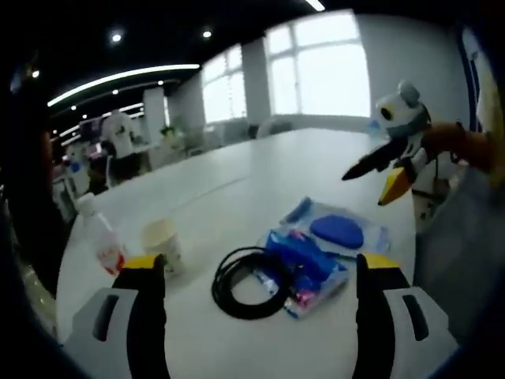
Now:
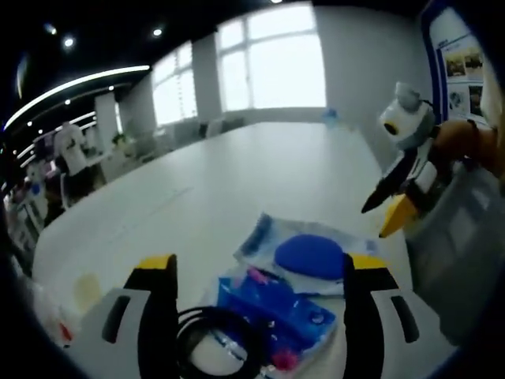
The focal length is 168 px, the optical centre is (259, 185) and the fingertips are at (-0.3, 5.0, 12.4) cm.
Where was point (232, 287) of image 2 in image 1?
[278, 237]
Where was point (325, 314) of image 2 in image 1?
[342, 268]
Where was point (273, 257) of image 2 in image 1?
[309, 227]
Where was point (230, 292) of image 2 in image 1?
[275, 241]
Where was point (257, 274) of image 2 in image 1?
[297, 233]
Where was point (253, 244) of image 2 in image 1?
[295, 216]
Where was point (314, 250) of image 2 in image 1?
[341, 227]
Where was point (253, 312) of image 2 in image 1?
[290, 256]
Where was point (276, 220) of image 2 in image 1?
[315, 203]
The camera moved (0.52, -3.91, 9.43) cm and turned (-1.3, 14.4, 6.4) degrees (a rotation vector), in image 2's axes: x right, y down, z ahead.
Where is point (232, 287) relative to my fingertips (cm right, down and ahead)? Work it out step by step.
Match in image 1: (278, 237)
Lens distortion: too large to triangulate
Depth: about 16.3 cm
Right of the camera: about -3.0 cm
Down from the camera: about 11.5 cm
From the fingertips = (right, down, depth) - fingertips = (-3.0, 11.5, 16.3) - (-0.3, 5.0, 12.4) = (-2.7, 6.5, 3.9) cm
Between the fingers? no
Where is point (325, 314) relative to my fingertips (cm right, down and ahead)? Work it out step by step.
Match in image 1: (342, 268)
Lens distortion: too large to triangulate
Depth: about 13.8 cm
Right of the camera: about 7.6 cm
Down from the camera: about 14.8 cm
From the fingertips = (right, down, depth) - fingertips = (7.6, 14.8, 13.8) - (-0.3, 5.0, 12.4) = (7.9, 9.8, 1.4) cm
Between the fingers? no
